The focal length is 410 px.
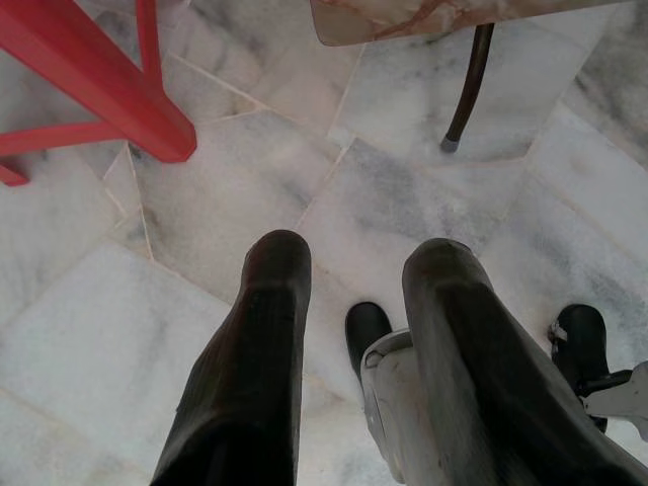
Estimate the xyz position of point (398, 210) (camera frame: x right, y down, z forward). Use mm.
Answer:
(115, -49, 657)

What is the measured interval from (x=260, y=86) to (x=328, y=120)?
130mm

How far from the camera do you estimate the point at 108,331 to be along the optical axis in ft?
2.146

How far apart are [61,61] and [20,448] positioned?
59.1 cm

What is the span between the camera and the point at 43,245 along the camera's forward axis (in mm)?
676

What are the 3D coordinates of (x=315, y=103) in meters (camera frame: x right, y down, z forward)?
(-0.018, -0.227, 0.683)

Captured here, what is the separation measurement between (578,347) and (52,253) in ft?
2.717

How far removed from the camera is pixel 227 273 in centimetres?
65.5

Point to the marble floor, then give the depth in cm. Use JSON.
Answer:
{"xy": [204, 204], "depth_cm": 67.1}

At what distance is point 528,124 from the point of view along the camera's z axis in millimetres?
666

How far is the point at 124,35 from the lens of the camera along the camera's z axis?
70.4 cm

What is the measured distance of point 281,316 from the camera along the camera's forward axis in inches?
2.77

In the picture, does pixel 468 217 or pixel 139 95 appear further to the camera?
pixel 468 217

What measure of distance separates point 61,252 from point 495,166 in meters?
0.721

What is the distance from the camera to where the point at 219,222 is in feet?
2.184

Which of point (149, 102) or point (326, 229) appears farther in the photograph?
point (326, 229)

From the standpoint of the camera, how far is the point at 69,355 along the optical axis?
65.3 cm
